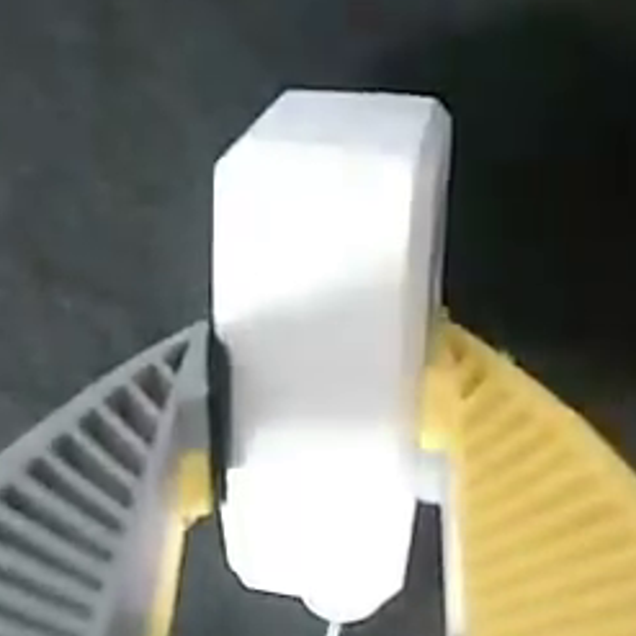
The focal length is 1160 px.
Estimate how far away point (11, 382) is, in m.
0.240
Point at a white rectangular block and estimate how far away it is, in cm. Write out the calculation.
Position in the image: (330, 307)
Endpoints: (222, 347), (422, 362)
Size in pixels = √((422 − 222)² + (362 − 347)²) = 201 px
True size ≈ 2.2 cm
Depth = focal length × true size ÷ size in pixels = 1160 × 2.2 ÷ 201 = 12.7 cm
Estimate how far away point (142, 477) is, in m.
0.108
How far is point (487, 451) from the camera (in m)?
0.115
